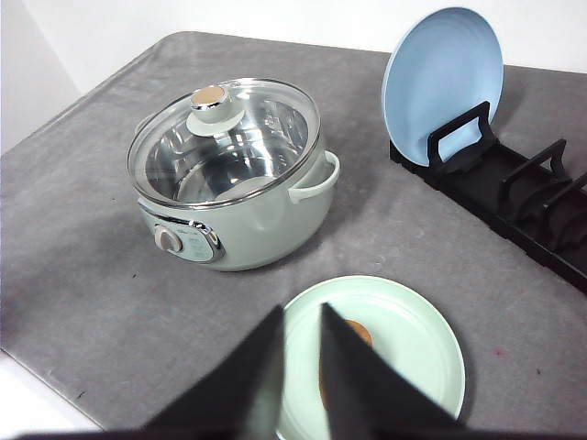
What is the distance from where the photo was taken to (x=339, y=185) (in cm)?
61.1

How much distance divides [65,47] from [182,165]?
117.1 cm

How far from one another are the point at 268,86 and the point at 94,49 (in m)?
1.07

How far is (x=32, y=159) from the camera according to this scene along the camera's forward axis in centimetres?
79.0

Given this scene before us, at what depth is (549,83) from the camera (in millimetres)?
682

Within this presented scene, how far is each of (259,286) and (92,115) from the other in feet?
1.96

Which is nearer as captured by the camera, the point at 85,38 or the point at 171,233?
the point at 171,233

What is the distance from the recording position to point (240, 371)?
8.5 centimetres

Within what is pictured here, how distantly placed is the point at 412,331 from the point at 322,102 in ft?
1.54

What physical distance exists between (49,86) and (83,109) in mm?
756

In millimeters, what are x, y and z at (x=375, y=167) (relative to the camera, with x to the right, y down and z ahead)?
(112, -78, 625)

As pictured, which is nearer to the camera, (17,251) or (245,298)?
(245,298)

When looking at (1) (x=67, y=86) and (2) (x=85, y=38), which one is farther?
(1) (x=67, y=86)

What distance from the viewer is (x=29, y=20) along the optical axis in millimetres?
1352

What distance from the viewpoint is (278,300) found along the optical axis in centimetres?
49.9

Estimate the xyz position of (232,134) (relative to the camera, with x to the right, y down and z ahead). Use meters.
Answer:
(-0.098, -0.120, 0.591)

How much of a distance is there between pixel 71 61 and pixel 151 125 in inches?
46.43

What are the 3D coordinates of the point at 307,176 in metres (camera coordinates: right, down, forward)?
(0.007, -0.047, 0.460)

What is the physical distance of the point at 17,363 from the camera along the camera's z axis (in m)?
0.50

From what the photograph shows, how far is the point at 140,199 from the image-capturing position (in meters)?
0.47

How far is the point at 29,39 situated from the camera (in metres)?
1.37

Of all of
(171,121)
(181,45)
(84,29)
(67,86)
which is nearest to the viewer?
(171,121)

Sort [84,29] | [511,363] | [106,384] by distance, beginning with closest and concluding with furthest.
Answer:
[511,363]
[106,384]
[84,29]
